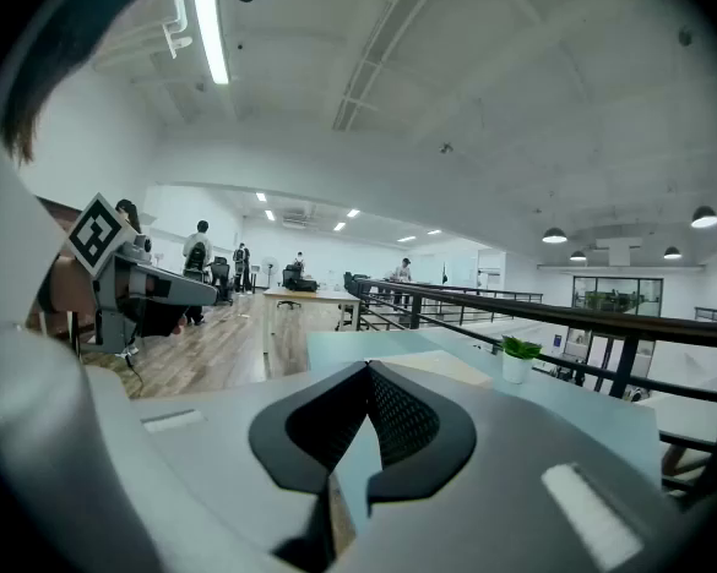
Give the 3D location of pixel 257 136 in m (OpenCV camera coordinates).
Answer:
(-1.553, -2.205, 2.075)

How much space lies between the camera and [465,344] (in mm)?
873

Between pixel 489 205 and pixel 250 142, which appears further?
pixel 489 205

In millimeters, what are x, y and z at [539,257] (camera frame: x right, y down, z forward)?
(5234, -742, 3886)

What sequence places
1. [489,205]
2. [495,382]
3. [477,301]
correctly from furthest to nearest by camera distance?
[489,205]
[477,301]
[495,382]

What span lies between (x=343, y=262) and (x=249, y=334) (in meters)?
3.131

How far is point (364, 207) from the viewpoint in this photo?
273.8cm

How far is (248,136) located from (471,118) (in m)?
3.232

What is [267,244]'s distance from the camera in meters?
4.835

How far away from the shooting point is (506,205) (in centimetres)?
316.9

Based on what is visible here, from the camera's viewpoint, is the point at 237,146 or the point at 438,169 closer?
the point at 237,146

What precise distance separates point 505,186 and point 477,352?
3895 millimetres

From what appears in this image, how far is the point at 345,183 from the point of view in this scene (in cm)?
254.2

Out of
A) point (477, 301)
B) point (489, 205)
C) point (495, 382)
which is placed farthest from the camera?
point (489, 205)

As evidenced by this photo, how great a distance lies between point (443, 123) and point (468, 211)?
1771mm

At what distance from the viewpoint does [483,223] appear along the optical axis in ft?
10.640

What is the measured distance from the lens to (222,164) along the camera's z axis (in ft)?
6.830

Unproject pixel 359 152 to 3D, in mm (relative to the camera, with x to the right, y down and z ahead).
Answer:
(-6, -2065, 2425)

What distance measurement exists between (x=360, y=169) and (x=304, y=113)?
4.169ft

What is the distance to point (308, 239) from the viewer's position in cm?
491.2

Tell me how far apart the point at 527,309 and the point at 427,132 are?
2747mm

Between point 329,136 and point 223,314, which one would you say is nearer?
point 329,136

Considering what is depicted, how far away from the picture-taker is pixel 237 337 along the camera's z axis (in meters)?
2.410
